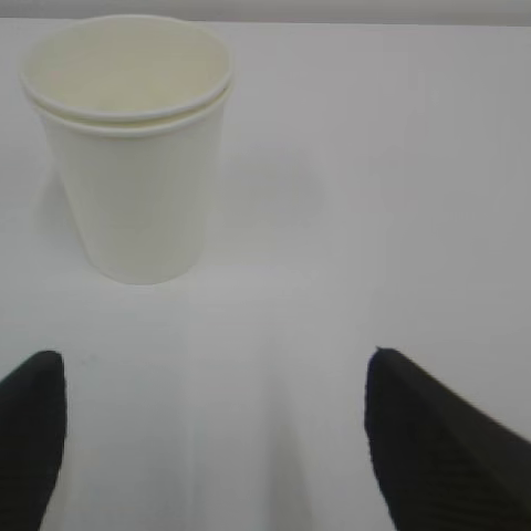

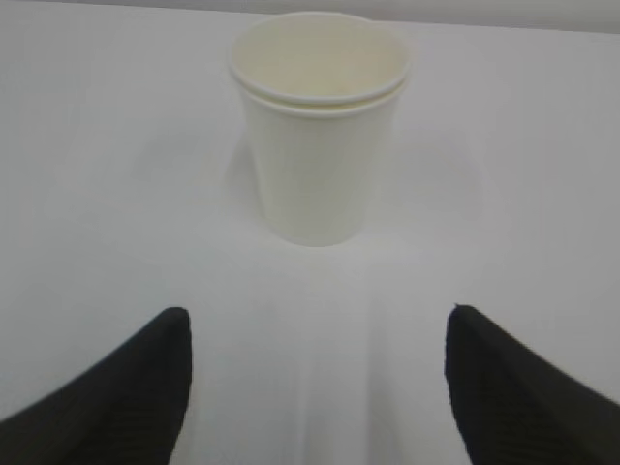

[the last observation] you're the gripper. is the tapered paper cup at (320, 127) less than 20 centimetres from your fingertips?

Yes

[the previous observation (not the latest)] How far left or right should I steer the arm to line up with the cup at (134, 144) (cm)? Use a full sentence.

Seen from the wrist camera, the cup at (134, 144) is offset from the fingertips by 2.5 centimetres to the left.

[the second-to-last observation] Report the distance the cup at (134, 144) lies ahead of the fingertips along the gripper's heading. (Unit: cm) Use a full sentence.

Depth-wise, along the approach, the cup at (134, 144) lies in front of the fingers by 6.9 centimetres.

